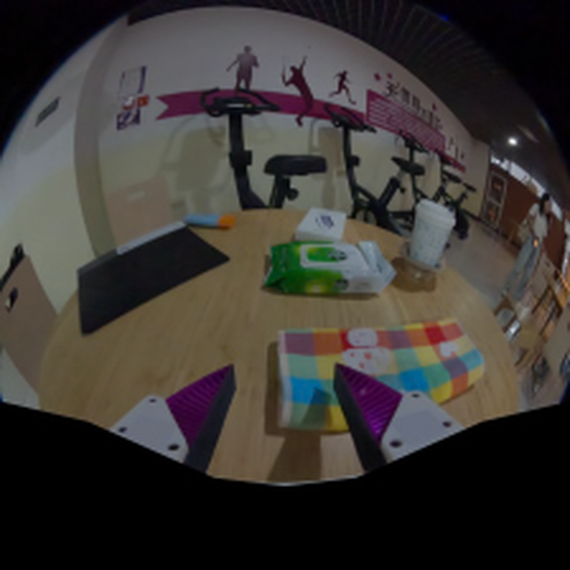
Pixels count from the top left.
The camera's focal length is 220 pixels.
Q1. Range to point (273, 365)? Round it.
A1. 25 cm

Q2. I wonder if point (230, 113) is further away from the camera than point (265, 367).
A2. Yes

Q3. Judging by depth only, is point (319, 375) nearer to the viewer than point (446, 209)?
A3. Yes

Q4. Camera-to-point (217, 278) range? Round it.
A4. 38 cm

